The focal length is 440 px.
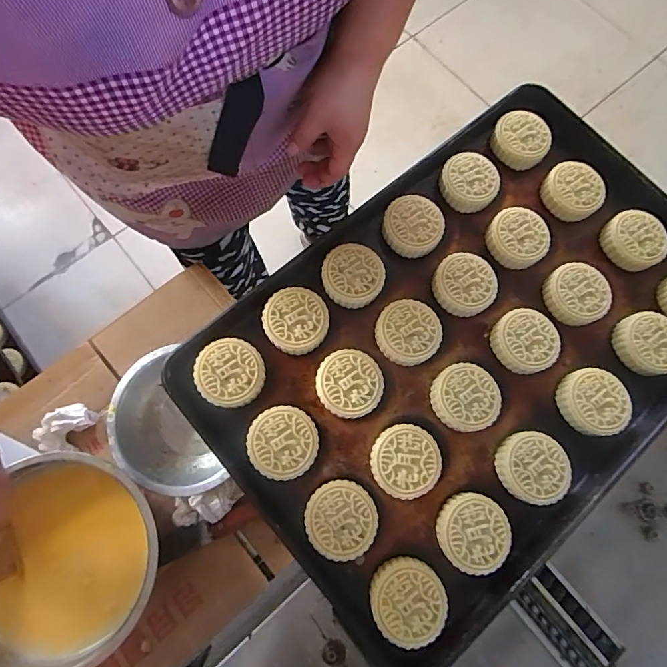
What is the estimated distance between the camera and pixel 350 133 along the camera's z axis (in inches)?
17.13

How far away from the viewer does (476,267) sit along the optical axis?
1.650 ft

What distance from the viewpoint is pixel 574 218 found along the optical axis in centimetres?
53.1

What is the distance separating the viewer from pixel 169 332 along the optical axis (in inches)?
25.75

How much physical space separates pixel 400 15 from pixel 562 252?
328 millimetres

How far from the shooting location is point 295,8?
0.783 feet

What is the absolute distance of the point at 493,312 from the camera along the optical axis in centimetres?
51.5

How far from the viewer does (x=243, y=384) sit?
1.489 feet

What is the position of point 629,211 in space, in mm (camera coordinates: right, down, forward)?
(358, -148, 530)

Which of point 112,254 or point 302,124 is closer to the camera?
point 302,124

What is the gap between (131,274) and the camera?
49.10 inches

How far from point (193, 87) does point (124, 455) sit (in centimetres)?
44.9

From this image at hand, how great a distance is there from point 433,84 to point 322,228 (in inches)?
33.06

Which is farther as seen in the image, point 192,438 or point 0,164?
point 0,164

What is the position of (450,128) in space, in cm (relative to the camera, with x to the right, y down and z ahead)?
(37.1, -65.3, 139.0)

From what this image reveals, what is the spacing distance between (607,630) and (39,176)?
160.9cm

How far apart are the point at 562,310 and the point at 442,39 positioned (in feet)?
4.831

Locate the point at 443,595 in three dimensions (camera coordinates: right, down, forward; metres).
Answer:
(0.104, 0.248, 0.418)

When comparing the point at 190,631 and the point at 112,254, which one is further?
the point at 112,254

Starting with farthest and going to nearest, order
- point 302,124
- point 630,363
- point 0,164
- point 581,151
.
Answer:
point 0,164 → point 581,151 → point 630,363 → point 302,124

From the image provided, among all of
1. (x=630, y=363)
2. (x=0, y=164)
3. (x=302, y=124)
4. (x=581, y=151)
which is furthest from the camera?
(x=0, y=164)

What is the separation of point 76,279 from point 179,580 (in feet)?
3.243

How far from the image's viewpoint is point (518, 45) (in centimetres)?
156.4
